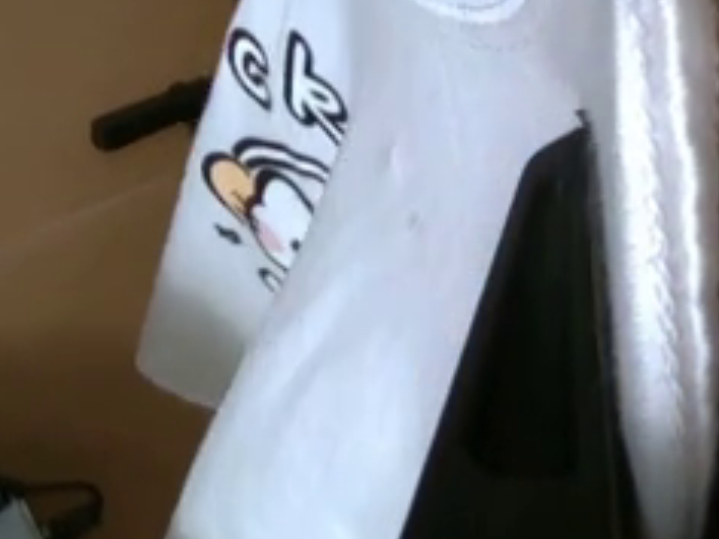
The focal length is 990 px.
the spot at [92, 369] depth (from camera): 1.20 m.
camera range to the spot at [53, 443]: 1.18 m.
3D dist the spot at [92, 369] to the spot at [59, 56]: 0.40 m.
distance between the spot at [53, 443] and the spot at [7, 74]: 0.46 m.
depth to the spot at [126, 278]: 1.24 m.
